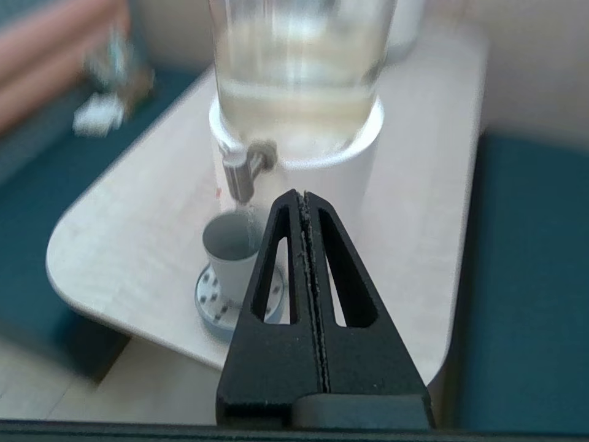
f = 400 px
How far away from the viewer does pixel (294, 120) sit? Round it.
40 centimetres
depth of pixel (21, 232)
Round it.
100 centimetres
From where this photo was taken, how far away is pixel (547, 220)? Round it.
111 centimetres
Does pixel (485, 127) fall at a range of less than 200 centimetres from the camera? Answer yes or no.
yes
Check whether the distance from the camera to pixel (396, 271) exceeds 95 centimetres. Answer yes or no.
no
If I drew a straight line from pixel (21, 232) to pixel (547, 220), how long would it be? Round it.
142 centimetres
